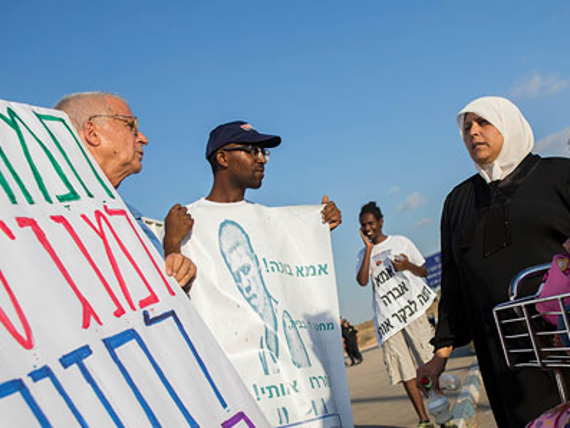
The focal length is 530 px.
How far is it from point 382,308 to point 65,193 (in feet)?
13.6

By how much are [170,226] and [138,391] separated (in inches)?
45.1

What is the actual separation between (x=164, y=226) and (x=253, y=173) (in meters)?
0.60

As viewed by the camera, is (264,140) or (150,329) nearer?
(150,329)

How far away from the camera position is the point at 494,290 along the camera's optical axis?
224 centimetres

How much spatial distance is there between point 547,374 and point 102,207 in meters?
1.83

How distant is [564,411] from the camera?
145 centimetres

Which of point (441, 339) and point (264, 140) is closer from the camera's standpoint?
point (441, 339)

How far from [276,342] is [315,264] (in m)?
0.56

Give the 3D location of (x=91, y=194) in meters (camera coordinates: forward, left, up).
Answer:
(1.73, 0.59, 0.06)

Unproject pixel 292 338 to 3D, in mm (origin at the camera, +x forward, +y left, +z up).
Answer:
(2607, -37, -614)

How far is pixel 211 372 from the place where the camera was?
163 centimetres

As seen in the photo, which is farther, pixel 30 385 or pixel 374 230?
pixel 374 230

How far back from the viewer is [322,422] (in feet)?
8.29

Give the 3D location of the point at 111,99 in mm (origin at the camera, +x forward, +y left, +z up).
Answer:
(2450, 744, 489)

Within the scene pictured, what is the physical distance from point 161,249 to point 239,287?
0.40 metres

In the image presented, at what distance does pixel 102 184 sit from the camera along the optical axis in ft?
6.04

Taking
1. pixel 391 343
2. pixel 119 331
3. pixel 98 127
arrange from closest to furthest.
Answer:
pixel 119 331
pixel 98 127
pixel 391 343

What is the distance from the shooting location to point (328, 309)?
9.40 feet

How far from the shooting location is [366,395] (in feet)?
27.9

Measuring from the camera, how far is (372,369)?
513 inches

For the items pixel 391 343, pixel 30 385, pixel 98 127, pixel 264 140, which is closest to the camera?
pixel 30 385

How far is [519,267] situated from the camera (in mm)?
2173
